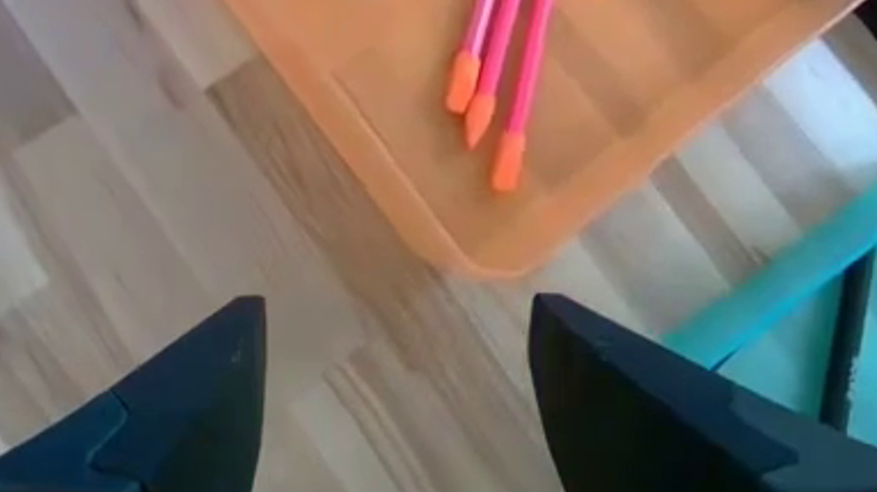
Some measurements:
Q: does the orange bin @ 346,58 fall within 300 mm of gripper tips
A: yes
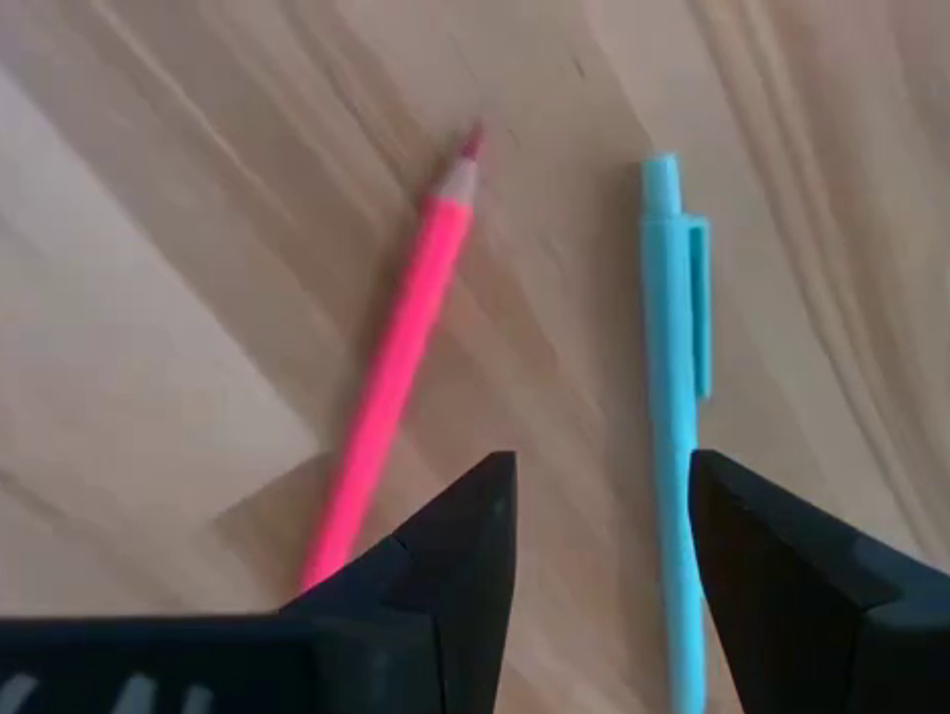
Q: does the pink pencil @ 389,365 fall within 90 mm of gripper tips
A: yes
